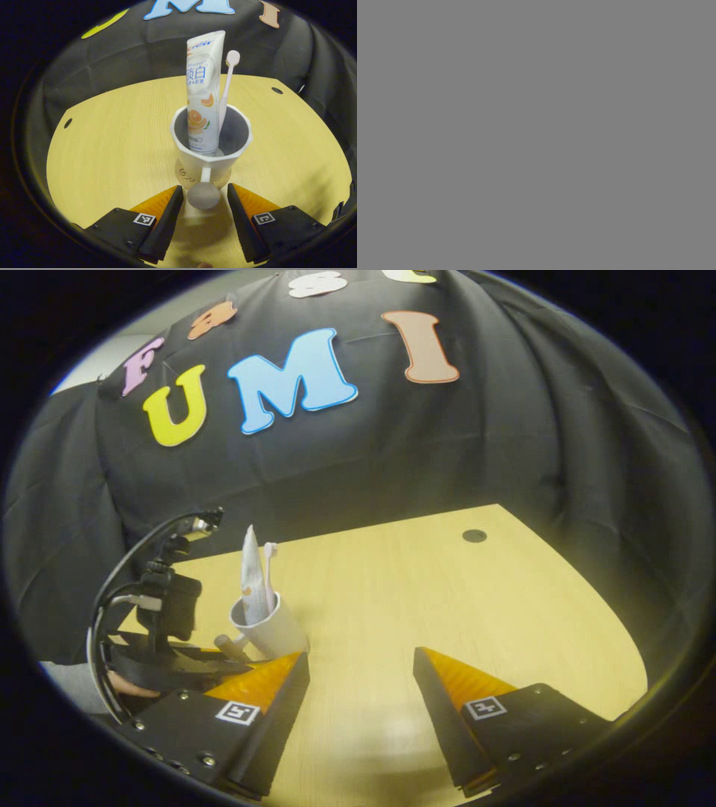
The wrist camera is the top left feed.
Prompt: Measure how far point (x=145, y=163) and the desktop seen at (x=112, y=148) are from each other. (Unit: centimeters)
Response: 8.7 centimetres

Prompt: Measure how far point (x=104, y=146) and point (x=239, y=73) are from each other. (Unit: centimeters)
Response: 64.2 centimetres

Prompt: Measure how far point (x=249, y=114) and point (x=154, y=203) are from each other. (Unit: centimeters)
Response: 25.8 centimetres

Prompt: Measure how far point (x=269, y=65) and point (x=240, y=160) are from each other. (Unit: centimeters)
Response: 63.6 centimetres

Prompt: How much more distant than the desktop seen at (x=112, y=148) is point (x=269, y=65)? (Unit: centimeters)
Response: 18.0 centimetres

